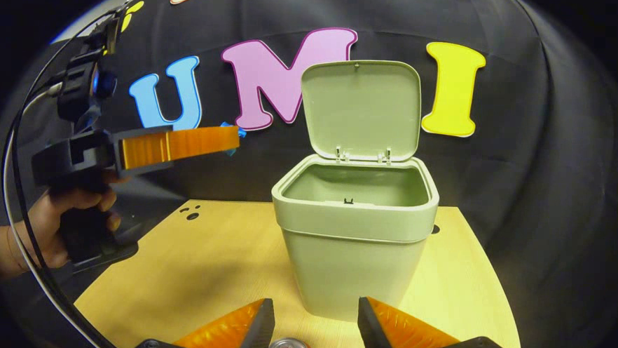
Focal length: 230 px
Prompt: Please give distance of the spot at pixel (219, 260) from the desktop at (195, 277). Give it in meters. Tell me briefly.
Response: approx 0.086m

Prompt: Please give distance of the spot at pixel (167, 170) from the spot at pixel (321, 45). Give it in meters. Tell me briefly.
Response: approx 0.738m

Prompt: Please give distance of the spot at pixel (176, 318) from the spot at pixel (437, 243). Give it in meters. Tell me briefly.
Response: approx 0.648m

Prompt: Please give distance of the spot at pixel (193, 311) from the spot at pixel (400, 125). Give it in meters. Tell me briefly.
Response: approx 0.560m

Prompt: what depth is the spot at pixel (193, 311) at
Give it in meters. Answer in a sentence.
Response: That's 0.338m.

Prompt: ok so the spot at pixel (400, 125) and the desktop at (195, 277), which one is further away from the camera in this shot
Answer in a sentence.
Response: The desktop at (195, 277), it's more distant.

